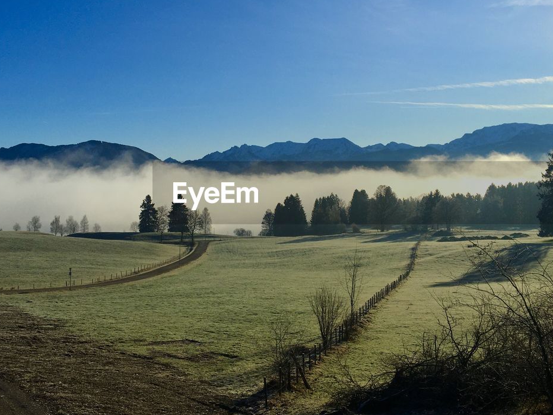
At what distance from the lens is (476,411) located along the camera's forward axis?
12601mm

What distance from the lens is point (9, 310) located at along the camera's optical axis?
1344 inches

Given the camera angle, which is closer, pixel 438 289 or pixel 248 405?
pixel 248 405

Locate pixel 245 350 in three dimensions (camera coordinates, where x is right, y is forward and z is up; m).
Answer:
(-1.52, 23.81, -6.91)

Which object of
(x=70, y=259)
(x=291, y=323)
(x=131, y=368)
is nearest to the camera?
(x=131, y=368)

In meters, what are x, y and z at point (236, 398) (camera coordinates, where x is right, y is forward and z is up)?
(-1.35, 16.44, -6.36)

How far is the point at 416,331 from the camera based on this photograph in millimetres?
26807

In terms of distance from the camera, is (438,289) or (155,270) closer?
(438,289)

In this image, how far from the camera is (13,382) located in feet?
53.2

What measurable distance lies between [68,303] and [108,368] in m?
23.1

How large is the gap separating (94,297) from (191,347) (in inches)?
918

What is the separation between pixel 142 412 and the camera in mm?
14225

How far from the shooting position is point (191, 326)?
29.7 m

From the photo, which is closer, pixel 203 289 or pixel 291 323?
pixel 291 323

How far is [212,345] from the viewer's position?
81.3 ft

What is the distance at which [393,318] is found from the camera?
103ft

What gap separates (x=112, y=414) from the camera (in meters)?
13.8

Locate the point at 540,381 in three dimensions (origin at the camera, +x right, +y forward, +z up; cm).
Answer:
(515, 975, -339)

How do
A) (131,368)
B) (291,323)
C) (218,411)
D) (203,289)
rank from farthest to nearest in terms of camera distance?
(203,289)
(291,323)
(131,368)
(218,411)

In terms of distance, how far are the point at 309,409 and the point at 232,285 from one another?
37.9 metres

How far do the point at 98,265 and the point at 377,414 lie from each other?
6745 cm

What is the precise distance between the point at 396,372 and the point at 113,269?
62363mm

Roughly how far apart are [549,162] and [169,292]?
197 ft
